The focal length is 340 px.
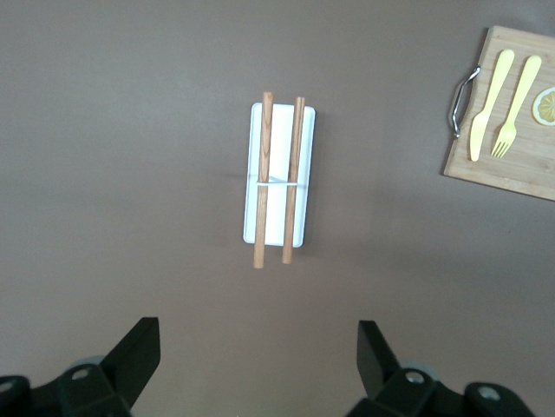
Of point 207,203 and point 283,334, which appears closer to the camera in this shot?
point 207,203

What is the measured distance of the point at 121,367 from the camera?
116mm

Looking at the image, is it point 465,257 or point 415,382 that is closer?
point 415,382

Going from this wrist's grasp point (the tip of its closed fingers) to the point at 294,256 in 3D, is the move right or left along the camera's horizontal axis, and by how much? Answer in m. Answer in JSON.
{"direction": "right", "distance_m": 0.036}

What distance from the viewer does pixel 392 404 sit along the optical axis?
89mm

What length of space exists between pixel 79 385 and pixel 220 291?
21.16 inches

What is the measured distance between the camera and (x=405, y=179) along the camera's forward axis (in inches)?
22.74

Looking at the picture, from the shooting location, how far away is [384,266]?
0.606m

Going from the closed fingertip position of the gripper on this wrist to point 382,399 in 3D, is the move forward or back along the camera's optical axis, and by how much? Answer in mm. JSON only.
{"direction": "back", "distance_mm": 72}

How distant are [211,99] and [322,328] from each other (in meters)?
0.458

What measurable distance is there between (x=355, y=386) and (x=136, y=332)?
2.057 ft

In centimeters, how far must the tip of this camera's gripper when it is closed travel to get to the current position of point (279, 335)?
50.3

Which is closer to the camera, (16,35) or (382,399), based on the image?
(382,399)

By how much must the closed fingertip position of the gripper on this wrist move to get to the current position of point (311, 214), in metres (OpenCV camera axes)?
(0.066, -0.059, 0.430)

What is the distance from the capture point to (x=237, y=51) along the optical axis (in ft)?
1.805

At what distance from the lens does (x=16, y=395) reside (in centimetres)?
9.5

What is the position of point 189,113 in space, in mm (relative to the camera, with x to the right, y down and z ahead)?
(-154, -168, 570)

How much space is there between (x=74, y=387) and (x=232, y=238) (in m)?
0.509

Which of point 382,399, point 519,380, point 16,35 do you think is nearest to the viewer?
point 382,399

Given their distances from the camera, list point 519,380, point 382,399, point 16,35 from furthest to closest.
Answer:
point 519,380 > point 16,35 > point 382,399

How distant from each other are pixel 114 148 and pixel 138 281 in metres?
0.247

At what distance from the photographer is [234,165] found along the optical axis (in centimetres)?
58.3

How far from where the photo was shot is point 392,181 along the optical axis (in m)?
0.579

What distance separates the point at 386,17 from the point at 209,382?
72.8 cm

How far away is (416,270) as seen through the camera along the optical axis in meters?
0.605

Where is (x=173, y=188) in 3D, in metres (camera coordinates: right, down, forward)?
(-0.190, -0.043, 0.594)

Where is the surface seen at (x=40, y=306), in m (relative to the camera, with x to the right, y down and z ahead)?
(-0.463, 0.181, 0.643)
